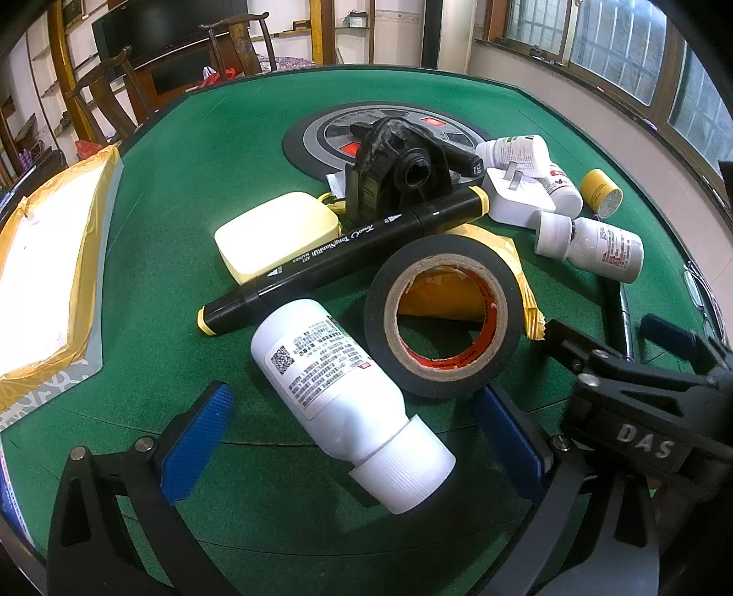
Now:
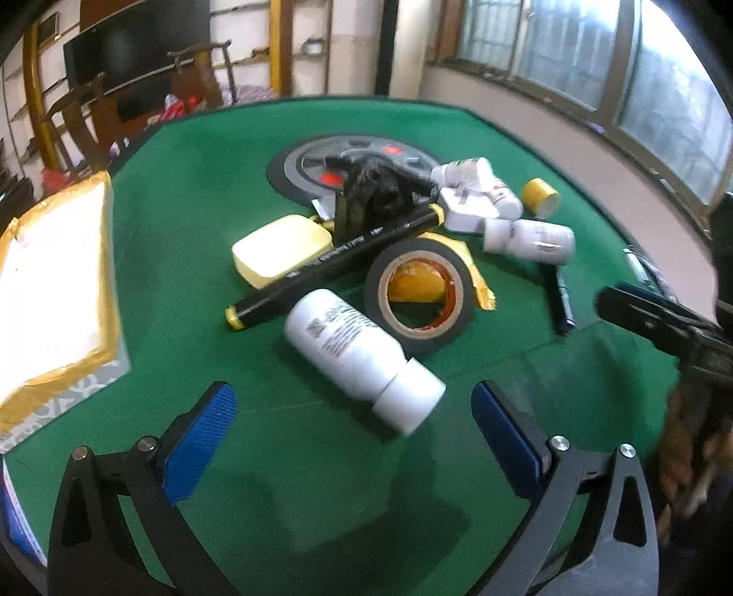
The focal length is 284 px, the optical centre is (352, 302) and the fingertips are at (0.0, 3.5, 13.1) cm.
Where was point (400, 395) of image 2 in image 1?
[392, 465]
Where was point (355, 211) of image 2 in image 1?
[368, 189]
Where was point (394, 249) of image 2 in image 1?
[414, 247]
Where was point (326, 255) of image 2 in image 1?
[320, 249]
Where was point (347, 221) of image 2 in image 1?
[360, 202]
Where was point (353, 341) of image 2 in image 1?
[329, 387]
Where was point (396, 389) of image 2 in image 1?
[389, 457]
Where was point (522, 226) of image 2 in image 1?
[585, 226]
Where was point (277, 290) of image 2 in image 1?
[252, 294]
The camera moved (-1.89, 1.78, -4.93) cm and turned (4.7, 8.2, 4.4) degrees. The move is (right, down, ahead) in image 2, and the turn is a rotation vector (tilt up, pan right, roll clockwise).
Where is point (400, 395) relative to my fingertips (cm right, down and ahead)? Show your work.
Same point in image 1: (392, 465)
Lens distortion: too large to triangulate
Depth by eye ≈ 12.6 cm
Right of the camera ≈ 2.2 cm
Down from the camera ≈ 4.3 cm
Offset = (right, down, depth) − fingertips = (2.2, 4.3, 12.6) − (0.0, 3.5, 13.1) = (2.2, 0.8, -0.5) cm
Between the fingers? maybe
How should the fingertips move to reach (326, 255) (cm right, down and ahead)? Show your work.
Same point in image 1: (320, 249)
Lens distortion: small
With the camera's turn undone = (320, 249) rotated by (-4.7, -8.2, -4.4) degrees = (275, 276)
Disparity in x = 275 − 326 = -51 px
Pixels from centre = 275 − 352 = -77 px
Depth = (focal length × move right − pixels from centre × move ahead) / disparity = (284 × (-1.89) − (-77) × (-4.93)) / (-51) = (-536.76 − 379.61) / (-51) = -916.37 / (-51) = 18.0 cm
Right of the camera = (x − centre x) × depth / focal length = (326 − 352) × 18.0 / 284 = -1.6 cm
Down from the camera = (y − centre y) × depth / focal length = (255 − 302) × 18.0 / 284 = -3.0 cm
Offset = (right, down, depth) − fingertips = (-1.6, -3.0, 18.0) − (0.0, 3.5, 13.1) = (-1.6, -6.5, 4.9) cm
Between the fingers? no
